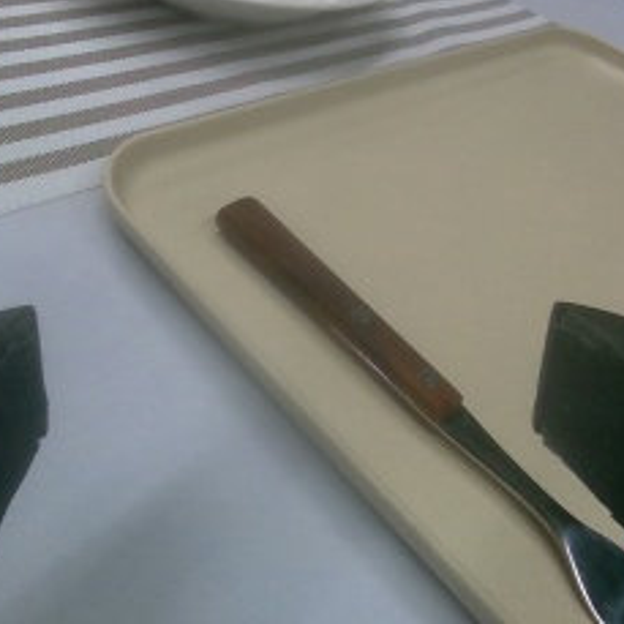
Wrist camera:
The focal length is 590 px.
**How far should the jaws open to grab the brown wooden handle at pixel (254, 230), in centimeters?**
1.4cm

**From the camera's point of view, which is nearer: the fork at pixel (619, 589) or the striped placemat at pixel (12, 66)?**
the fork

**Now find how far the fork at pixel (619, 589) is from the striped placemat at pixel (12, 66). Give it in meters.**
0.289m

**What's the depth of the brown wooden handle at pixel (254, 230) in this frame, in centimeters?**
20.2cm

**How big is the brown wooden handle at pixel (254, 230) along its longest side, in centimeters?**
10.0cm

